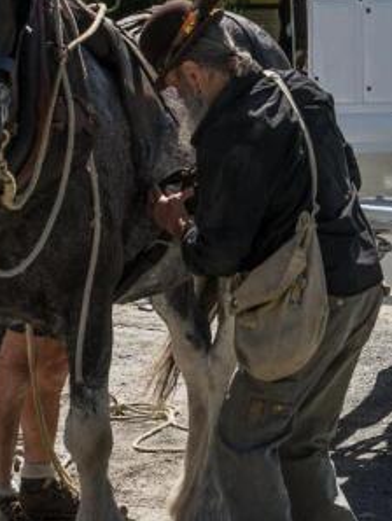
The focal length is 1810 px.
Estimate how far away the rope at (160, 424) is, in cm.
771.5
